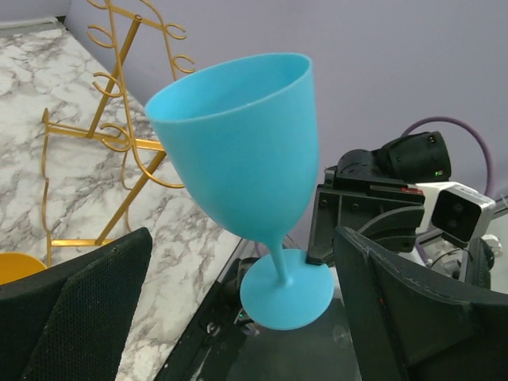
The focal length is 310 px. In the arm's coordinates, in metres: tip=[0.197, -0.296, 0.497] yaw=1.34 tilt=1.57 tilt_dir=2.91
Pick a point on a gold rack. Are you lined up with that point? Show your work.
Gold rack: pixel (131, 142)
Where the gripper would land if it went straight down: (40, 380)
Offset right in the image ≈ -0.040 m, after correcting for the viewing angle (in raw pixels, the point is right of the landing spot)
Offset up in the image ≈ 0.176 m
Image right, in the arm's axes = (cos(yaw), sin(yaw)) = (cos(1.34), sin(1.34)) = (0.229, 0.973)
Image up, in the arm's axes = (-sin(yaw), cos(yaw)) = (-0.973, 0.229)
Move = offset right × image right + offset up × image up = -0.040 × (0.229, 0.973) + 0.176 × (-0.973, 0.229) = (-0.180, 0.001) m
Goal = tip + move = (0.197, -0.296) + (-0.180, 0.001) = (0.017, -0.295) m
Length of the move = √((-0.180)² + 0.001²) = 0.180 m
Lined up (within 0.02 m)? 0.180 ≥ 0.02, so no
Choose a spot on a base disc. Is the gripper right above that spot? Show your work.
Base disc: pixel (278, 305)
Where the gripper would land if it went straight down: (40, 380)
Offset right in the image ≈ 0.083 m
Offset up in the image ≈ 0.003 m
Image right, in the arm's axes = (cos(yaw), sin(yaw)) = (cos(1.34), sin(1.34)) = (0.229, 0.973)
Image up, in the arm's axes = (-sin(yaw), cos(yaw)) = (-0.973, 0.229)
Move = offset right × image right + offset up × image up = 0.083 × (0.229, 0.973) + 0.003 × (-0.973, 0.229) = (0.016, 0.081) m
Goal = tip + move = (0.197, -0.296) + (0.016, 0.081) = (0.213, -0.215) m
Length of the move = √(0.016² + 0.081²) = 0.083 m
Lined up (within 0.02 m)? 0.083 ≥ 0.02, so no
